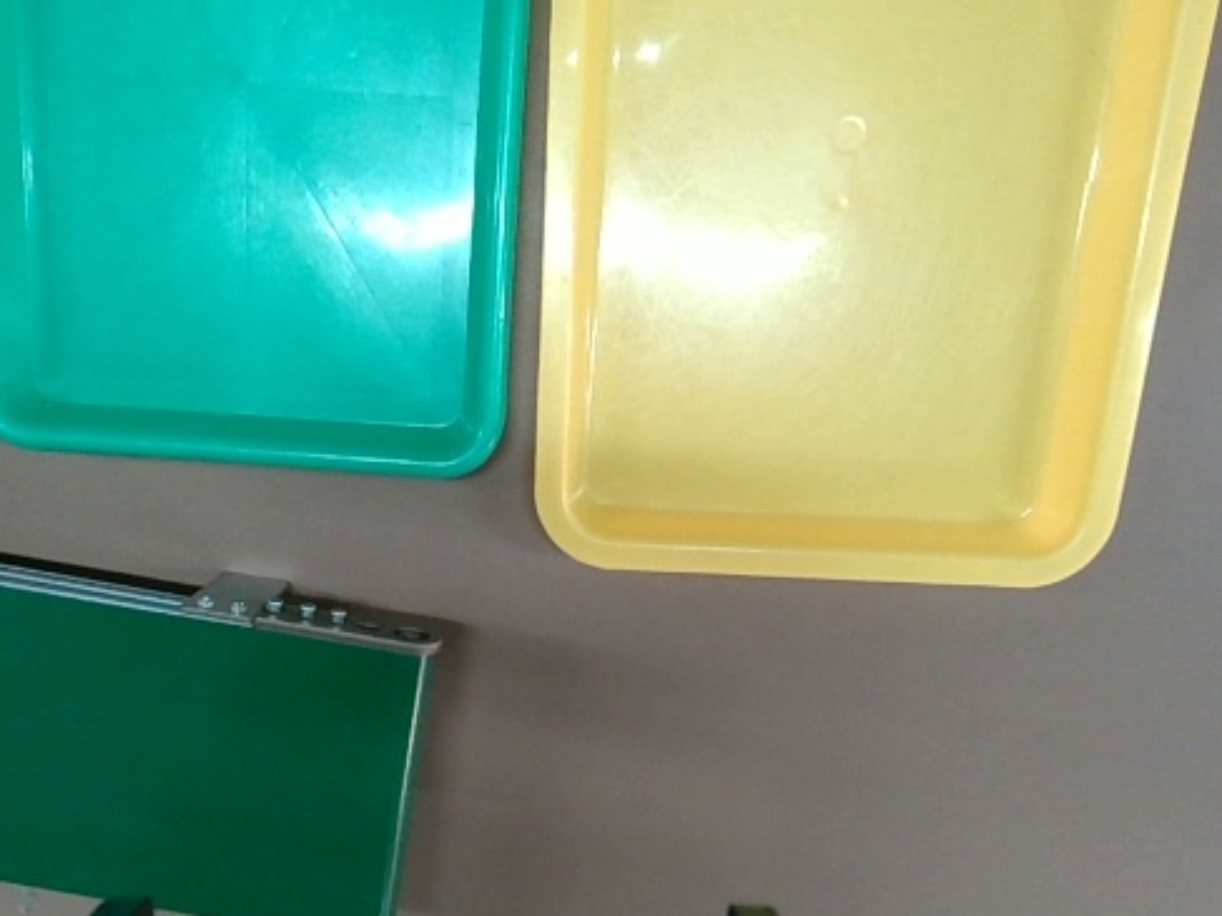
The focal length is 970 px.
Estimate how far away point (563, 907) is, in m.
0.532
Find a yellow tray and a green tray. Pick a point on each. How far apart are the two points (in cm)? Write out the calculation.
Yellow tray: at (861, 209), depth ≈ 43.5 cm
Green tray: at (237, 181), depth ≈ 44.6 cm
Gap in the image plane ≈ 28.5 cm
Depth gap = 44.6 − 43.5 = 1.1 cm
Distance = √(gap in the image plane² + depth gap²) = √(28.5² + 1.1²) = 28.5 cm
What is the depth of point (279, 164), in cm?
44.3
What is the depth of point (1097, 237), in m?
0.426
